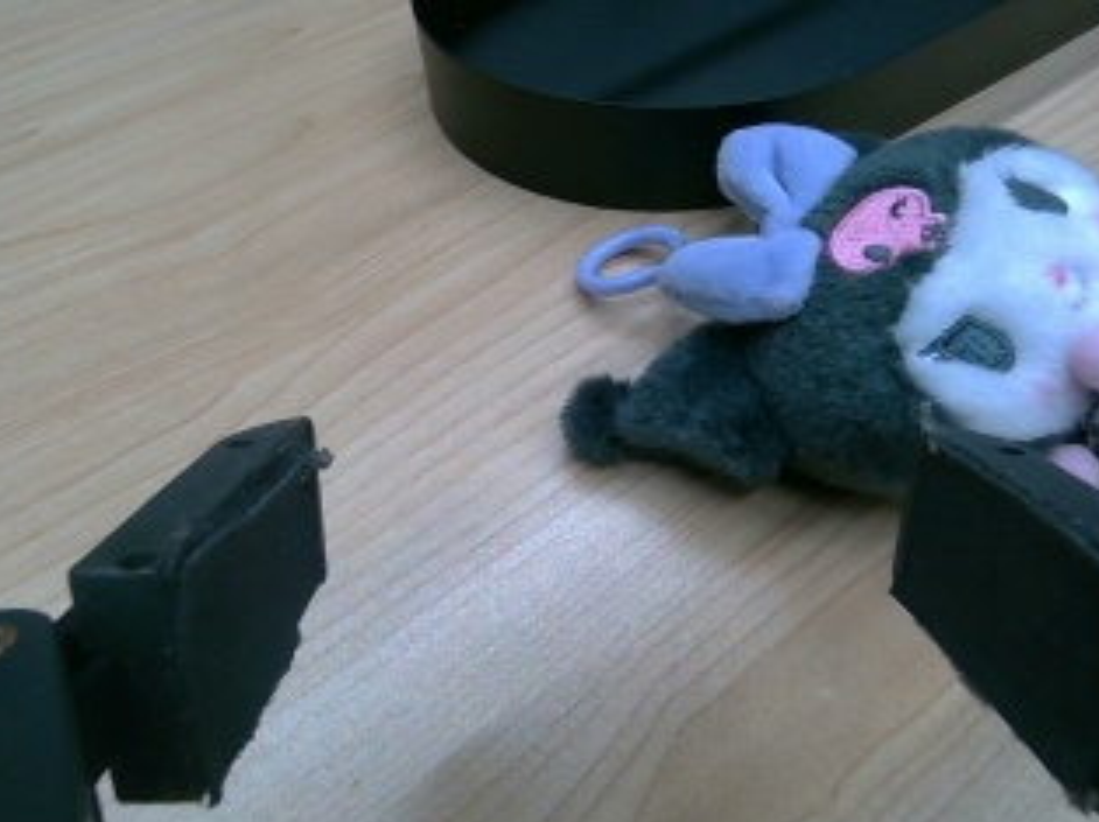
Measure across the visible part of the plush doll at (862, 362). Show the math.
Actual size: about 6.5 cm
Endpoints: (854, 489), (878, 143)
Size in pixels = sqrt((878 - 854)^2 + (489 - 143)^2) = 347 px
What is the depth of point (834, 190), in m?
0.141
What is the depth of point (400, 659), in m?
0.137
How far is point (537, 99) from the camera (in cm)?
19.2
